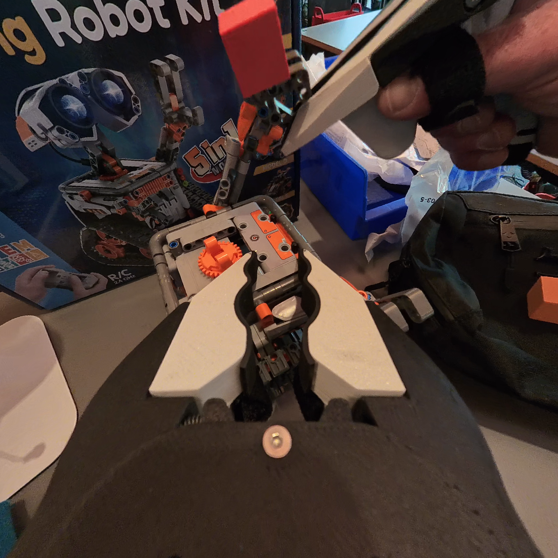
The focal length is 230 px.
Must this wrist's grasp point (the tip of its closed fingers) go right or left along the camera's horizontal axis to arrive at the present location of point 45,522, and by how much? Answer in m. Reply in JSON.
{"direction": "left", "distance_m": 0.042}

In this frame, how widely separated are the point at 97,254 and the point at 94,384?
0.126 metres

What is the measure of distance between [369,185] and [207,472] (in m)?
0.373

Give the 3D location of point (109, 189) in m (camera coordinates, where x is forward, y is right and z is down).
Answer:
(0.198, -0.143, -0.076)

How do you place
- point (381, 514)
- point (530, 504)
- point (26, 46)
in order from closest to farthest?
1. point (381, 514)
2. point (26, 46)
3. point (530, 504)

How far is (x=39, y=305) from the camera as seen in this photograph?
25.3cm

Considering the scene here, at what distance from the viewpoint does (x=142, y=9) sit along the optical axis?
13.8cm

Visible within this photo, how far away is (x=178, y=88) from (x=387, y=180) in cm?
24.4

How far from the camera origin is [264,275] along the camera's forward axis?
141 millimetres

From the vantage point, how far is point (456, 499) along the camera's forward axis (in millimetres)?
42

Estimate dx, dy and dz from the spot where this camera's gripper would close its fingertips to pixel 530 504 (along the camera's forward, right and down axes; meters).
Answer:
(0.012, 0.176, 0.174)

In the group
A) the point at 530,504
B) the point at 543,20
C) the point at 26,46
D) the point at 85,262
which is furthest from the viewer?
the point at 85,262

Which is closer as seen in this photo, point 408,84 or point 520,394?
point 408,84

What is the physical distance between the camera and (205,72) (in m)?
0.169

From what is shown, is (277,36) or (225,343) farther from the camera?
(277,36)

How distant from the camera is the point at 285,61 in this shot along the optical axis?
11.0 centimetres

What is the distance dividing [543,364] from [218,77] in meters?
0.310

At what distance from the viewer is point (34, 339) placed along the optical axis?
245mm

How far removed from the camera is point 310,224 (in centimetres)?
32.2

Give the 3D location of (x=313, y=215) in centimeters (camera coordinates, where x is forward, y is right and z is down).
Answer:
(33.0, 4.8, -8.9)

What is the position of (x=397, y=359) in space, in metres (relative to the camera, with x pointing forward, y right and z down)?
(0.071, 0.036, 0.024)

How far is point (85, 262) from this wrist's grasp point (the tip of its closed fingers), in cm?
21.5

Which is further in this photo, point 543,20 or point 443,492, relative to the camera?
point 543,20

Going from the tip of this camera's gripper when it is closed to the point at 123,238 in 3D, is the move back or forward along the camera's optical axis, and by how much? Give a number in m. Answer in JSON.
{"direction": "forward", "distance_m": 0.083}

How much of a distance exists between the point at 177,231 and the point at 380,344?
0.148 m

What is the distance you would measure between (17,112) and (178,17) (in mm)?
117

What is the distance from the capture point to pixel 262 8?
96 millimetres
